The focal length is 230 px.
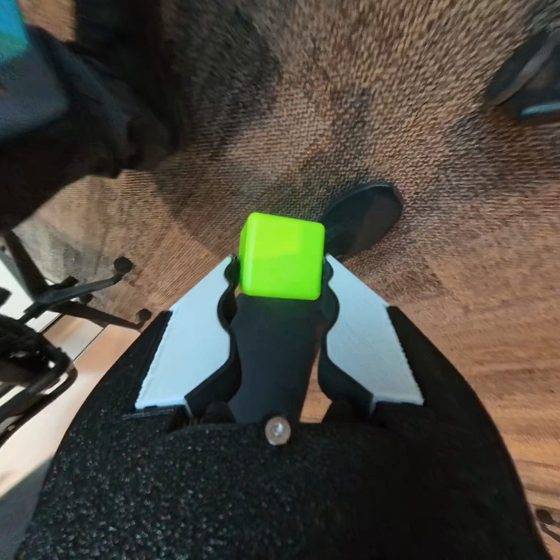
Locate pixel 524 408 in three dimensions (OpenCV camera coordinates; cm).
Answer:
(75.1, 39.4, 72.1)

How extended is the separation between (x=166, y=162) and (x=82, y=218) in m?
0.474

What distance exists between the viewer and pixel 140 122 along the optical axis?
0.313 m

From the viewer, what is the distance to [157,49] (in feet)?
1.124

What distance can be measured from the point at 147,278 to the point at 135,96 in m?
0.728

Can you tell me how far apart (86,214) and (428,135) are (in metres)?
0.907

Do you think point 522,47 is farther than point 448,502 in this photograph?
Yes

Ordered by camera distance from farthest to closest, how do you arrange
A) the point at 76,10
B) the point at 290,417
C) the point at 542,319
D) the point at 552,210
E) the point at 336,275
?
the point at 542,319 > the point at 552,210 > the point at 76,10 > the point at 290,417 > the point at 336,275

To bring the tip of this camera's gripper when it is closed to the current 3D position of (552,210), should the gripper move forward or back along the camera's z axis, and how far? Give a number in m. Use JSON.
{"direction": "forward", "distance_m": 0.190}

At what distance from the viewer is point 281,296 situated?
11.9 centimetres

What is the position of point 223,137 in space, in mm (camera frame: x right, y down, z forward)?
(-101, -255, 422)

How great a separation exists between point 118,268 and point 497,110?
100.0 cm

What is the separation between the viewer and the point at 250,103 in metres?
0.369

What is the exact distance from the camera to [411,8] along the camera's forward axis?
25.4 cm

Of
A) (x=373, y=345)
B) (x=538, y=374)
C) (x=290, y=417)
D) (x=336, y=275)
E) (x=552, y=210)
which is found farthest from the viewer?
(x=538, y=374)

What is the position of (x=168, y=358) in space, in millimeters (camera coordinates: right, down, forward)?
(-34, 24, 72)

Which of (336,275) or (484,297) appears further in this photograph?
(484,297)

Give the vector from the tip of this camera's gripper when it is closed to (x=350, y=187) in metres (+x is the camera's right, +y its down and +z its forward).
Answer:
(0.125, -0.148, 0.261)

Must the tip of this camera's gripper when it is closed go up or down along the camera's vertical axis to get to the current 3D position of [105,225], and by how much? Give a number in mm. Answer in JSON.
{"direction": "up", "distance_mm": 160}

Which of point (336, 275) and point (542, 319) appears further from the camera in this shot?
point (542, 319)

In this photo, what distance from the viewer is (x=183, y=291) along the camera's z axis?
2.937 ft

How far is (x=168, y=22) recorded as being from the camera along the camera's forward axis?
329 millimetres

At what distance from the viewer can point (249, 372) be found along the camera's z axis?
0.250m

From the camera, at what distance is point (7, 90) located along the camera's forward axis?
0.196m

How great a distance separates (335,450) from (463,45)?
1.348 ft

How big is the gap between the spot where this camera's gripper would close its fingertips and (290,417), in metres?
0.178

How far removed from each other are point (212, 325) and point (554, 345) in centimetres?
77.0
